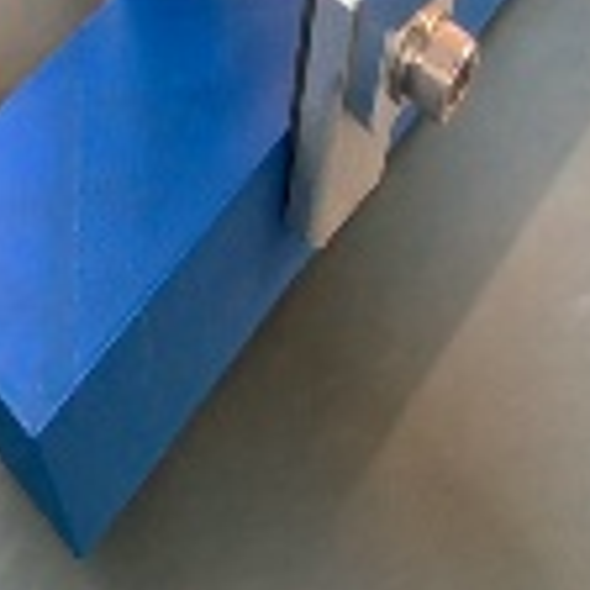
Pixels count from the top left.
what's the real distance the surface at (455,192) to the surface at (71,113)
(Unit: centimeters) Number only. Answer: 8.4
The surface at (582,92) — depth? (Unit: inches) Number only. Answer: 7.8
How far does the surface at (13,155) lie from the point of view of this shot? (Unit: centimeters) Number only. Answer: 13.9
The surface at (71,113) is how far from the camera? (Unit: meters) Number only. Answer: 0.145
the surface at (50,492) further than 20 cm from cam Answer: Nope.
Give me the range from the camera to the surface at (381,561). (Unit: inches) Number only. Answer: 5.8
